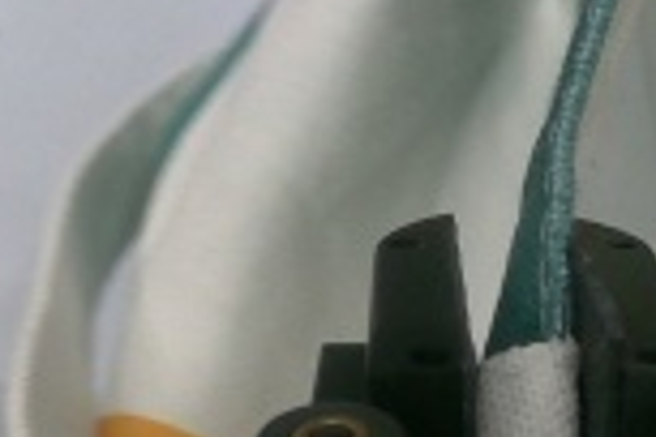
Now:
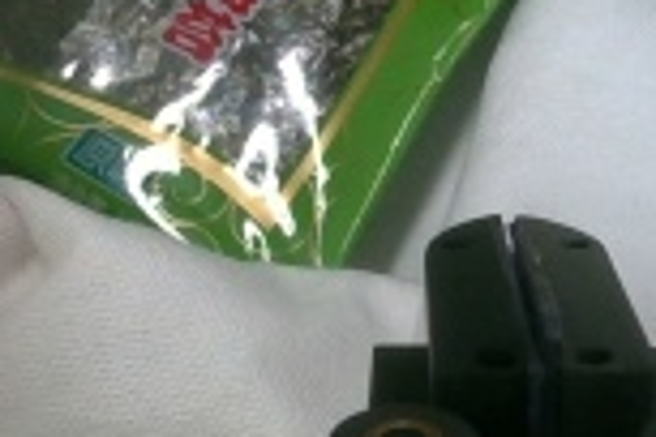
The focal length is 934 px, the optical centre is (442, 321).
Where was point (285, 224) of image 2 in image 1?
out of view
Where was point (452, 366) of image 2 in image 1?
on the gripper
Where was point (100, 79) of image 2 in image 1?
out of view
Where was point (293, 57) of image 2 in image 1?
out of view
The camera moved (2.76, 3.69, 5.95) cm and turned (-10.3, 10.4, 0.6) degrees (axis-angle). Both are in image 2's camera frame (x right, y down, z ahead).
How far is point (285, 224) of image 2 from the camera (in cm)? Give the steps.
Match in image 1: out of view, so can't triangulate
Depth by eye ≈ 14.3 cm
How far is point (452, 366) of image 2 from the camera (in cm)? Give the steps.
Match in image 1: it moves with the camera, so can't triangulate
Depth by eye ≈ 8.6 cm
